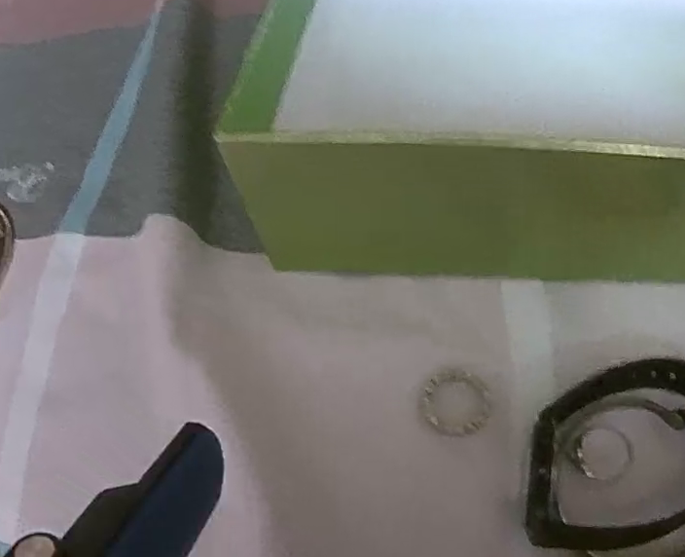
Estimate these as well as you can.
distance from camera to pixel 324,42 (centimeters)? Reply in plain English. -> Pixel 324,42 lies at roughly 26.5 centimeters from the camera.
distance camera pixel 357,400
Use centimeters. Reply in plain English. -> The z-distance from the camera to pixel 357,400 is 18.9 centimeters.
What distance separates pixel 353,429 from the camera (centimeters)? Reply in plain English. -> In this image, the depth of pixel 353,429 is roughly 18.5 centimeters.
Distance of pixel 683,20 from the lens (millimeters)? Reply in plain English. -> The z-distance from the camera to pixel 683,20 is 260 millimeters.
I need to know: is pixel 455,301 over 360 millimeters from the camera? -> no
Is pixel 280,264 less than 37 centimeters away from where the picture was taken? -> yes
